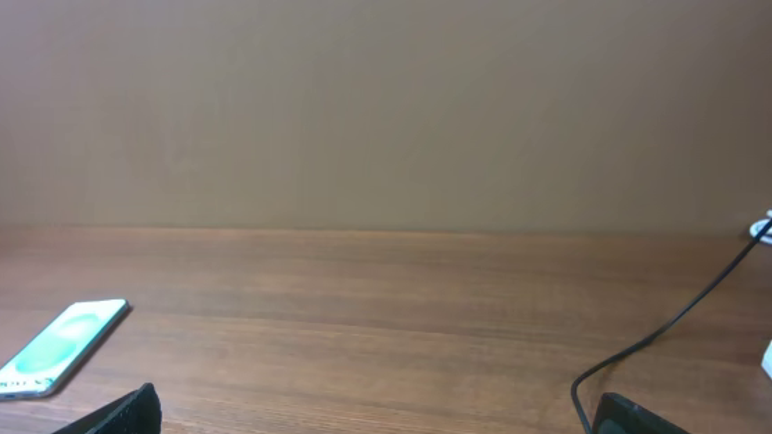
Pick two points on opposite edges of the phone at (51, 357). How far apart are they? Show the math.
Actual size ≈ 13.9 cm
Endpoints: (6, 399), (115, 300)
Apparent size = √((115 − 6)² + (399 − 300)²) = 147 px
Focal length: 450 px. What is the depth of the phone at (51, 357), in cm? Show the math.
Distance = focal length × actual size / apparent size = 450 × 13.9 / 147 = 42.6 cm
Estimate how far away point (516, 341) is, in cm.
39.5
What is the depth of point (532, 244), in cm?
56.5
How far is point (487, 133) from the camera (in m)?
0.556
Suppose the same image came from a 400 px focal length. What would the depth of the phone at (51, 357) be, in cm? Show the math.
Distance = focal length × actual size / apparent size = 400 × 13.9 / 147 = 37.8 cm
